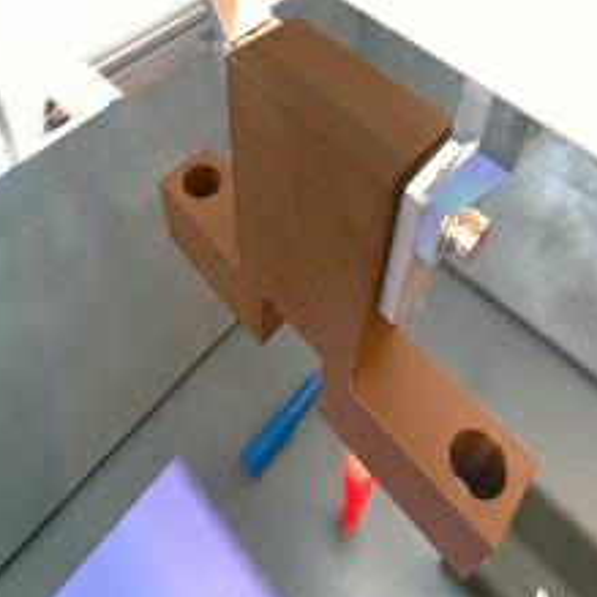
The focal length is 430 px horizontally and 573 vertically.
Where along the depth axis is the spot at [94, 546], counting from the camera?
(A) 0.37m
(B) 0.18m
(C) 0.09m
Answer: A
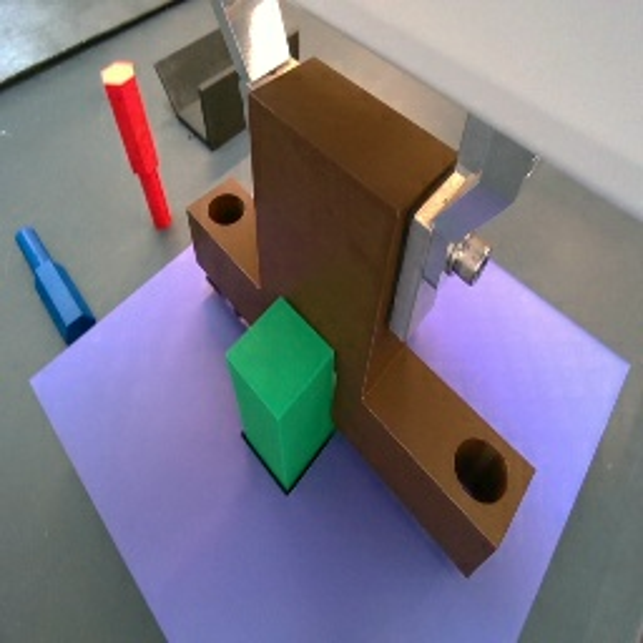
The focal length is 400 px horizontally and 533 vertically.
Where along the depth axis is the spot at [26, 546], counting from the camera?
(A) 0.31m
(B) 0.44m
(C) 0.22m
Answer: C
